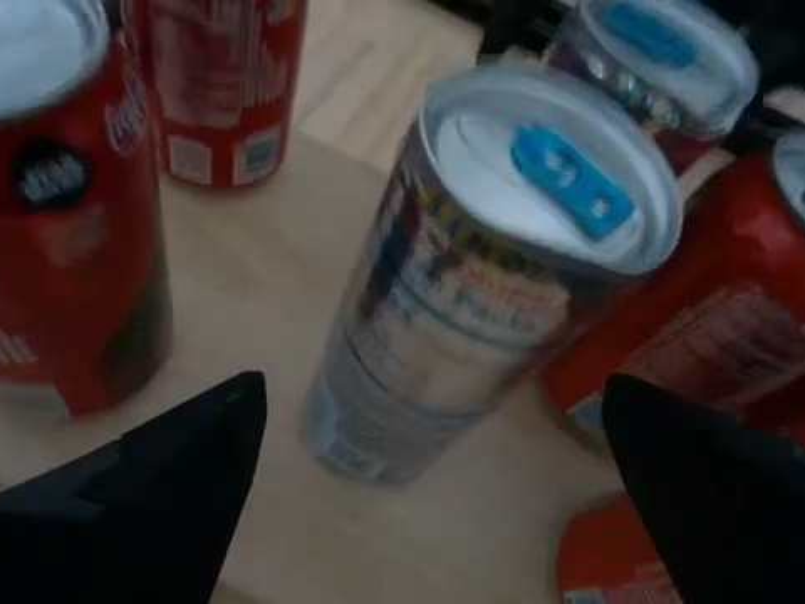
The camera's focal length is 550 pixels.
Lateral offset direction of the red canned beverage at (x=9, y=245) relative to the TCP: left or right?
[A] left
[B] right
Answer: A
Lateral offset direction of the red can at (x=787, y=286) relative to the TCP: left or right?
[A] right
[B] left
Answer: A
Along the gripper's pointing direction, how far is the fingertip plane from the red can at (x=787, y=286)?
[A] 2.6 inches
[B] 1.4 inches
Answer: B
